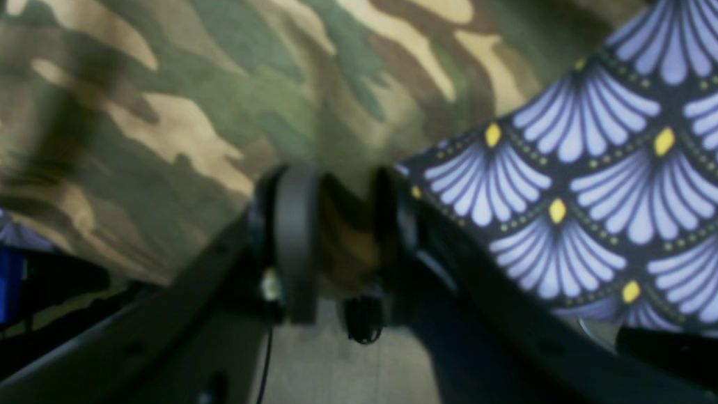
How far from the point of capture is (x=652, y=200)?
99 millimetres

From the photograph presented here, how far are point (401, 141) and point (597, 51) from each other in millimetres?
54

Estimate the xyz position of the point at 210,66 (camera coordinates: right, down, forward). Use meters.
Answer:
(-0.049, -0.044, 0.126)

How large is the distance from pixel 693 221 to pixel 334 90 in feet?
0.333

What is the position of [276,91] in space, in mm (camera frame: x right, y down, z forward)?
(-26, -35, 122)

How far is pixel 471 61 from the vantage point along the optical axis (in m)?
0.107

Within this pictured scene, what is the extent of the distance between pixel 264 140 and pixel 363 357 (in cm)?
85.6

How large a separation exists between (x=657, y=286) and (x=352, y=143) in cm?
9.2

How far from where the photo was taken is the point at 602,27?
97mm

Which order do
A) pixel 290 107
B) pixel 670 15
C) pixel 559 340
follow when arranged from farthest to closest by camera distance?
pixel 290 107, pixel 670 15, pixel 559 340

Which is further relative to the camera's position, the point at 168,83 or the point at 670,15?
the point at 168,83

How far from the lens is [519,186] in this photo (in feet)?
0.355

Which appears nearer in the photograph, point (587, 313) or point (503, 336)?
point (503, 336)

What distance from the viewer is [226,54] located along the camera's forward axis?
124 mm

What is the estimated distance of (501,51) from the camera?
0.342 ft

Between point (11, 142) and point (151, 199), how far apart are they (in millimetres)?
60

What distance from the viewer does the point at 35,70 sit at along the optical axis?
13.0cm

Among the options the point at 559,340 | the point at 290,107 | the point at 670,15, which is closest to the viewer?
the point at 559,340

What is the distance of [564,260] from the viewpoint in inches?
4.23

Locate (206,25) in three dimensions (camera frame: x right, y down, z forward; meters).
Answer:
(-0.049, -0.056, 0.123)

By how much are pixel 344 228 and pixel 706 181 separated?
9.2cm

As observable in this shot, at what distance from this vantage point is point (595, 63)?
3.89 inches
